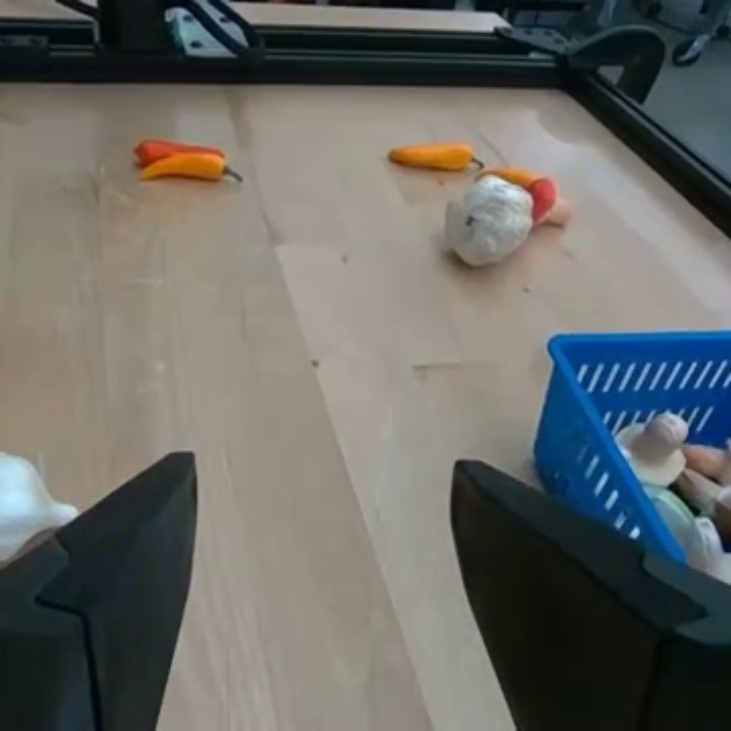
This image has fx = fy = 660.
To grasp the garlic bulb at (490,216), the gripper must open about 46 mm.
When the orange pepper at (200,165) and the garlic bulb at (490,216) are compared by distance to the camera, the closer is the garlic bulb.
